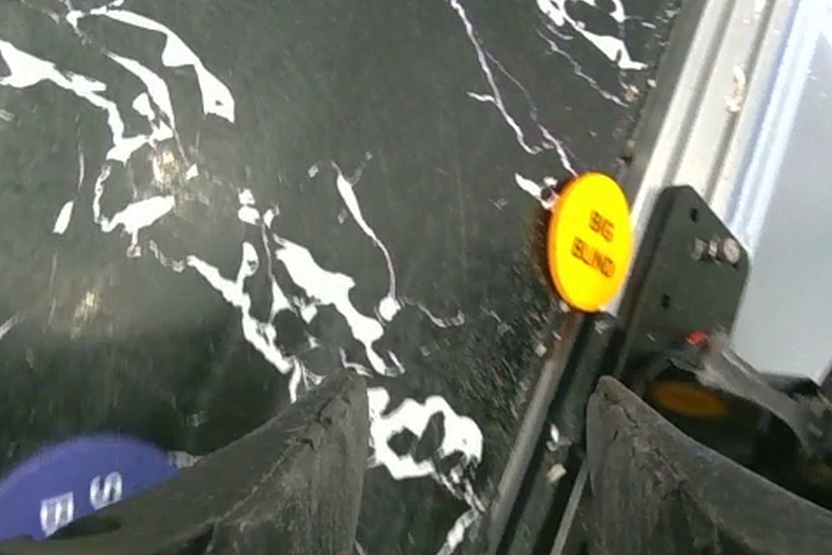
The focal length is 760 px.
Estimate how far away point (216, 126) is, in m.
0.18
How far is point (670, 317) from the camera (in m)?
0.30
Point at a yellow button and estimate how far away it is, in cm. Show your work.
Location: (587, 240)
Opposite edges: (589, 173), (589, 314)
Apparent size = 314 - 173 = 141 px
Actual size ≈ 5.0 cm
Depth = focal length * actual size / apparent size = 760 * 5.0 / 141 = 27.0 cm
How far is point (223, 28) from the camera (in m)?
0.18
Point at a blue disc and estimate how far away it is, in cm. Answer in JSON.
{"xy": [77, 486], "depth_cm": 15.8}
